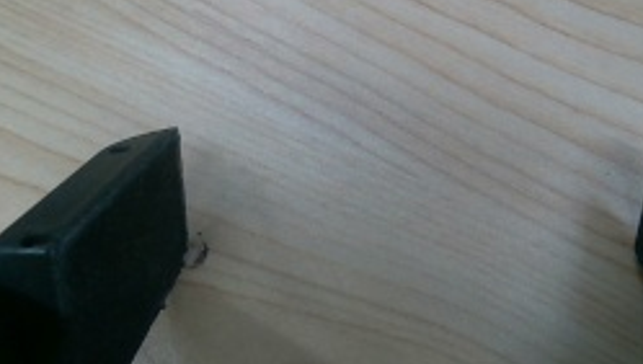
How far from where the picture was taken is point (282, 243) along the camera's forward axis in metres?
0.106

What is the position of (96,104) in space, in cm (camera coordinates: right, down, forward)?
(-4.7, -1.6, 11.9)

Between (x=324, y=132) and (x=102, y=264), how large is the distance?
2.19 inches

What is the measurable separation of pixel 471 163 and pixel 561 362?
0.127ft

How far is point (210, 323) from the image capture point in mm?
101

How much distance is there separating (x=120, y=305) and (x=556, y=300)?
0.071 m

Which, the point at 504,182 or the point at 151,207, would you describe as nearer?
the point at 151,207

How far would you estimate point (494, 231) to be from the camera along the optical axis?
0.104 metres

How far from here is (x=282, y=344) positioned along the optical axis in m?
0.099

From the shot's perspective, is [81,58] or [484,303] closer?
[484,303]

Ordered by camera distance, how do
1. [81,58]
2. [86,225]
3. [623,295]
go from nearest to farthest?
[86,225] → [623,295] → [81,58]

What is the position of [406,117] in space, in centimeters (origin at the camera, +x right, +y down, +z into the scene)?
(1.8, -1.3, 11.4)

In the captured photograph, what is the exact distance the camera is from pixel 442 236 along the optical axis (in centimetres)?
10.4

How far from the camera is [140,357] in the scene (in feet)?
0.327

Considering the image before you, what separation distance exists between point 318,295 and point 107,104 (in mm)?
60

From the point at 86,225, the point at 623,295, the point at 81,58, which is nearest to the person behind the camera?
the point at 86,225

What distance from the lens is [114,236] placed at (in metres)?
0.071

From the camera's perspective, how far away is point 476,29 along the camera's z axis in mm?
121

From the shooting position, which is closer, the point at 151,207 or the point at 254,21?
the point at 151,207

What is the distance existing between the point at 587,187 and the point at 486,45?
3.7cm

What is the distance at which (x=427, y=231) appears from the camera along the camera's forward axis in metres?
0.105

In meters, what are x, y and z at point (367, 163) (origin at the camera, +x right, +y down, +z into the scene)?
(0.009, -0.004, 0.110)
